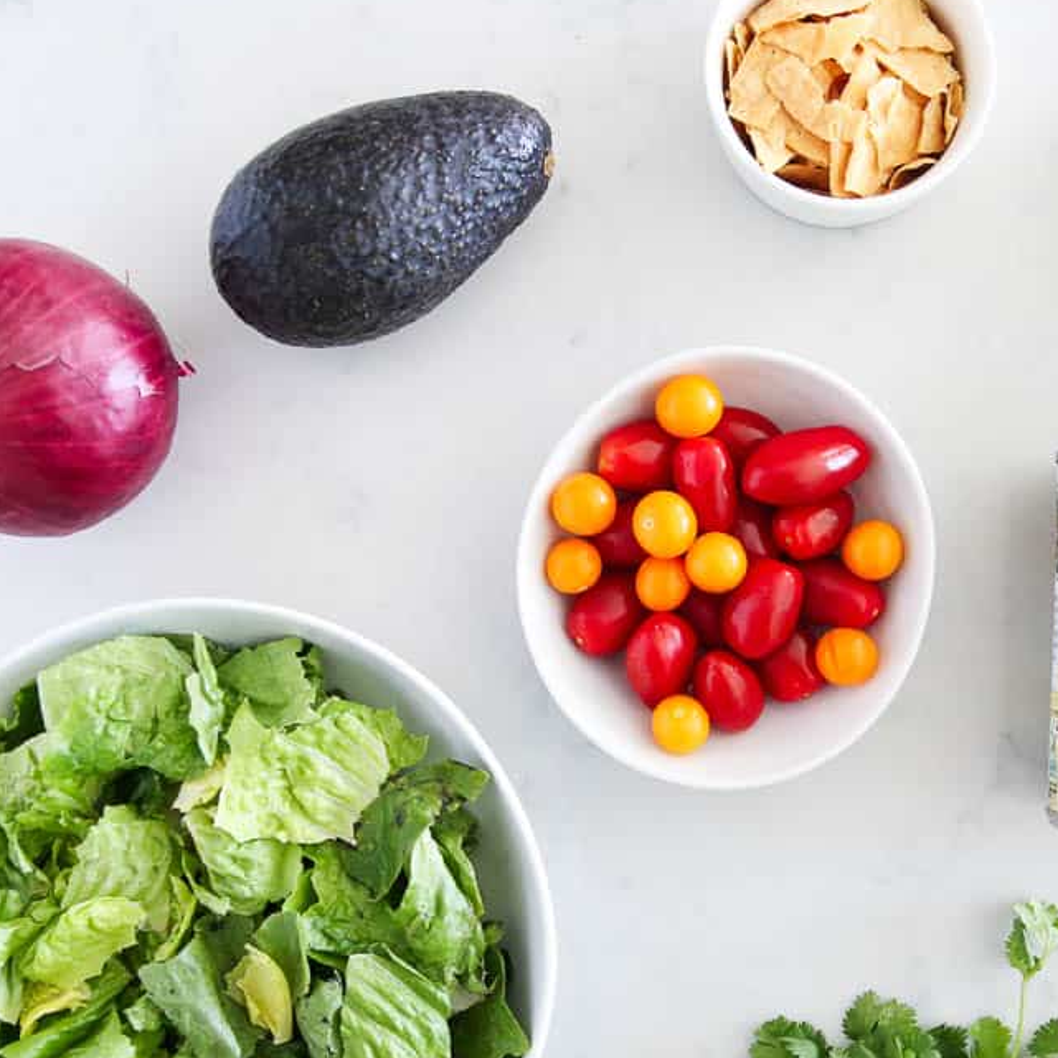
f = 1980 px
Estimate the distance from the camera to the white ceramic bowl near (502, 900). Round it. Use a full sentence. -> The camera is separated from the white ceramic bowl near (502, 900) by 58 cm.
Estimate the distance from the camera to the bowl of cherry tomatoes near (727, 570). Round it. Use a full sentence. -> The camera is separated from the bowl of cherry tomatoes near (727, 570) by 58 cm.
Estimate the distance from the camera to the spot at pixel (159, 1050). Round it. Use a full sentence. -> The camera is separated from the spot at pixel (159, 1050) by 54 cm.
